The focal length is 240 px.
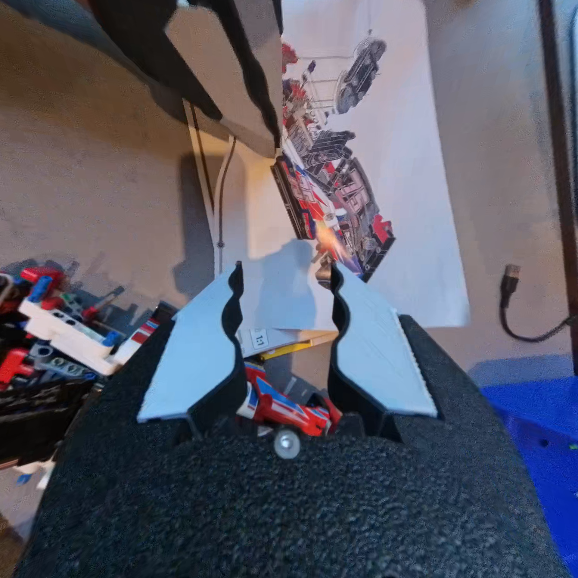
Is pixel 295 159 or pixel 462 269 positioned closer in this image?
pixel 295 159

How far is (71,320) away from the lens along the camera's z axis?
0.483 ft

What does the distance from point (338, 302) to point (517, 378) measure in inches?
12.71

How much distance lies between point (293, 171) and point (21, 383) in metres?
0.236

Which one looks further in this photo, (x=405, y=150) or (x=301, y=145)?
(x=405, y=150)

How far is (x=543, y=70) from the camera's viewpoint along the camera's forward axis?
0.235 m

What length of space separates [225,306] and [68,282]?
0.155m

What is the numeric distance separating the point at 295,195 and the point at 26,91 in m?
0.185

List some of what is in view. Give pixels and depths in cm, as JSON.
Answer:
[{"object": "desk", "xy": [94, 194], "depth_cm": 17.1}, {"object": "red lego car", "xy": [281, 406], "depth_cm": 17.7}]

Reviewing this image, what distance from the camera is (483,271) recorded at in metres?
0.254

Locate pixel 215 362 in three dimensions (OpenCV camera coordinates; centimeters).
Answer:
(-2.3, 2.2, 7.5)

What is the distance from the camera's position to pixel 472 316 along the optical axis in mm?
259

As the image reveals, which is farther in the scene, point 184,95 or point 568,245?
point 568,245

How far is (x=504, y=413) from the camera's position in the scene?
0.224m

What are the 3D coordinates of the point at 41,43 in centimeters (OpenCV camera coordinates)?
(-15.7, -15.6, 15.4)

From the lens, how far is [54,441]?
0.140 meters

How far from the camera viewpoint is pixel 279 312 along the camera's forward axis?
0.691ft

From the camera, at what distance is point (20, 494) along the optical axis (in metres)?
0.188
